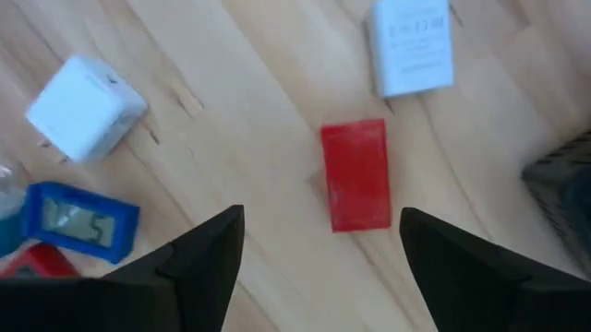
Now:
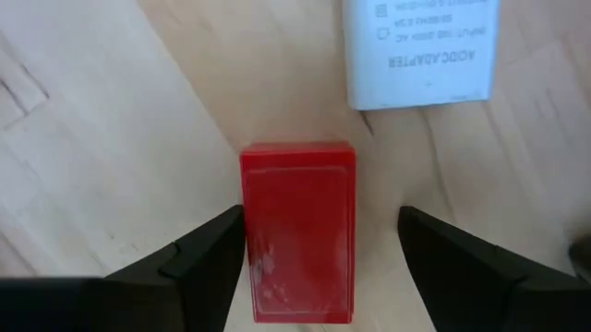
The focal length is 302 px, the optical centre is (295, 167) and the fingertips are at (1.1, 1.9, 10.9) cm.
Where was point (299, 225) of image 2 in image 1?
[354, 168]
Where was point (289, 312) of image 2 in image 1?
[353, 222]
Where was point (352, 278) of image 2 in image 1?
[389, 199]
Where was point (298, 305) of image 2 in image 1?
[358, 218]
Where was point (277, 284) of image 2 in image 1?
[346, 205]
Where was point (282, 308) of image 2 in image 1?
[349, 220]
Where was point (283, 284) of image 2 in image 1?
[349, 205]
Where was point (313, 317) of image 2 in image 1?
[368, 225]
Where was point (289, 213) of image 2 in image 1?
[348, 161]
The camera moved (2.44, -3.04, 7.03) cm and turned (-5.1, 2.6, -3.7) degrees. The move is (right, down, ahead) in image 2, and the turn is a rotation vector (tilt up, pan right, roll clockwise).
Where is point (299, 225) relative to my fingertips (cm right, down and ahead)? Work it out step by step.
Match in image 1: (354, 168)
Lens distortion: small
With the camera's turn undone = (354, 168) rotated by (5.1, -2.6, 3.7) degrees = (341, 145)
Shift in y = 145 - 225 = -80 px
Pixels from centre = 145 - 167 = -22 px
Depth = (focal length * move down - pixels from centre * move ahead) / shift = (302 * (-3.04) - (-22) * 7.03) / (-80) = (-918.08 - (-154.66)) / (-80) = -763.42 / (-80) = 9.5 cm
Right of the camera = (x - centre x) * depth / focal length = (299 - 295) * 9.5 / 302 = 0.1 cm
Down from the camera = (y - centre y) * depth / focal length = (225 - 167) * 9.5 / 302 = 1.8 cm
Offset = (right, down, depth) - fingertips = (0.1, 1.8, 9.5) - (1.1, 1.9, 10.9) = (-1.0, -0.1, -1.4) cm
Would the fingertips close on that exact spot? yes
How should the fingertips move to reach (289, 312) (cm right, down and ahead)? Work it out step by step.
Match in image 1: (353, 222)
Lens distortion: small
With the camera's turn undone = (353, 222) rotated by (5.1, -2.6, 3.7) degrees = (336, 197)
Shift in y = 197 - 312 = -115 px
Pixels from centre = 197 - 167 = 30 px
Depth = (focal length * move down - pixels from centre * move ahead) / shift = (302 * (-3.04) - 30 * 7.03) / (-115) = (-918.08 - 210.9) / (-115) = -1128.98 / (-115) = 9.8 cm
Right of the camera = (x - centre x) * depth / focal length = (289 - 295) * 9.8 / 302 = -0.2 cm
Down from the camera = (y - centre y) * depth / focal length = (312 - 167) * 9.8 / 302 = 4.7 cm
Offset = (right, down, depth) - fingertips = (-0.2, 4.7, 9.8) - (1.1, 1.9, 10.9) = (-1.3, 2.8, -1.1) cm
Would the fingertips close on that exact spot? no
